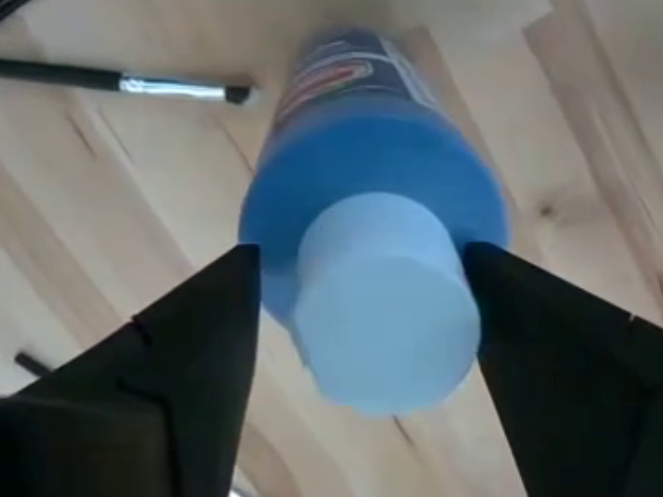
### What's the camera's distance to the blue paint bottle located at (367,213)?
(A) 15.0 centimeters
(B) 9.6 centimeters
B

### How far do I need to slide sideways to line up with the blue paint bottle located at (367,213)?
0.3 centimeters to the left

